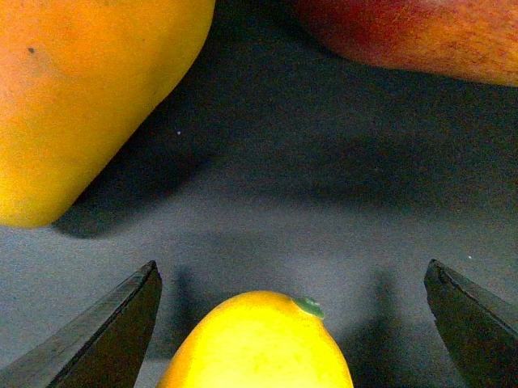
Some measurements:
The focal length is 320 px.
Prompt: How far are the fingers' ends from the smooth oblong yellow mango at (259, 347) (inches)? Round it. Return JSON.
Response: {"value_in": 1}

